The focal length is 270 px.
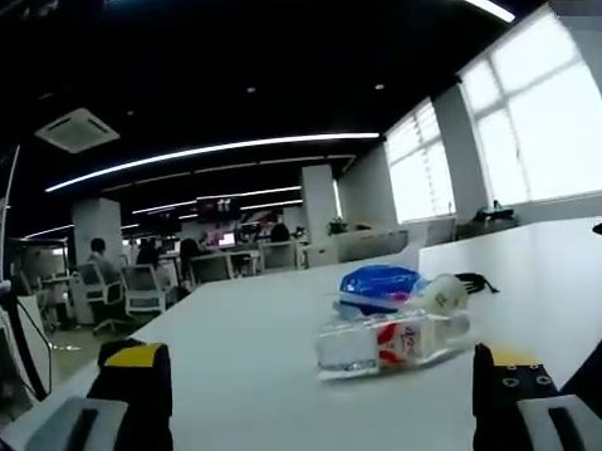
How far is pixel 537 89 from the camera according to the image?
159.6 cm

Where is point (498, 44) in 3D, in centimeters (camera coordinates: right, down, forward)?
(223.1, -214.6, 190.9)

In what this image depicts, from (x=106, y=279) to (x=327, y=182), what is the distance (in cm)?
453.7

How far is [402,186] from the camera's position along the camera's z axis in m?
4.677

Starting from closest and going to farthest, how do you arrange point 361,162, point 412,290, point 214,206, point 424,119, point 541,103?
1. point 412,290
2. point 541,103
3. point 424,119
4. point 214,206
5. point 361,162

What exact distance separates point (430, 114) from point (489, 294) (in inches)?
158.30

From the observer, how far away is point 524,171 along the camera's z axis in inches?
79.51

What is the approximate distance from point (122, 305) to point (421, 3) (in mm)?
4824

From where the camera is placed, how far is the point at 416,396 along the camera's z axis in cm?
19.3

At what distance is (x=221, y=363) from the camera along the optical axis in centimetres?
33.2

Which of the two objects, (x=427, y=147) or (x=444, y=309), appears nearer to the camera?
(x=444, y=309)

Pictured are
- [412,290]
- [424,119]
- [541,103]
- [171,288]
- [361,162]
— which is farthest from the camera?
[361,162]

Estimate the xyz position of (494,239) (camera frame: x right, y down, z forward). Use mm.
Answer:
(985, 76, 1103)

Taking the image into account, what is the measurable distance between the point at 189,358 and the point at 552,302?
0.578 metres

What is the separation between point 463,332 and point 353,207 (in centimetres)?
581.9

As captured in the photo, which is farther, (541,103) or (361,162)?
(361,162)

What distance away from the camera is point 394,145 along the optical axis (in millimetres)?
4827

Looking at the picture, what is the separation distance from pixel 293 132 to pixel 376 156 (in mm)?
1873

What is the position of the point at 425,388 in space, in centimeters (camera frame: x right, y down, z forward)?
(11.5, 15.9, 20.0)

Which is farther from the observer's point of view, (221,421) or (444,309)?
(444,309)

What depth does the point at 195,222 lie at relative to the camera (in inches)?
200.59

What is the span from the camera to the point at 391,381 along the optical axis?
0.232m

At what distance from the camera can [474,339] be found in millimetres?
262
